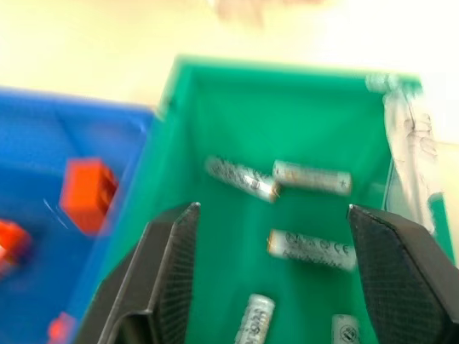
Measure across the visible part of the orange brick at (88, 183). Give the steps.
True size ≈ 3.8 cm
Opposite edges: (73, 223), (98, 159)
Size in the image = √((98 − 73)² + (223 − 159)²) = 69 px
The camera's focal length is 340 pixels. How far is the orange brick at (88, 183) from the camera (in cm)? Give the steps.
Depth = focal length × true size ÷ size in the image = 340 × 3.8 ÷ 69 = 18.7 cm
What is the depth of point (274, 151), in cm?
20.8
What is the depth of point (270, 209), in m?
0.209
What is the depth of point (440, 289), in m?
0.059
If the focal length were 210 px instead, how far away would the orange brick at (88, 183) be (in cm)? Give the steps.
Depth = focal length × true size ÷ size in the image = 210 × 3.8 ÷ 69 = 11.6 cm
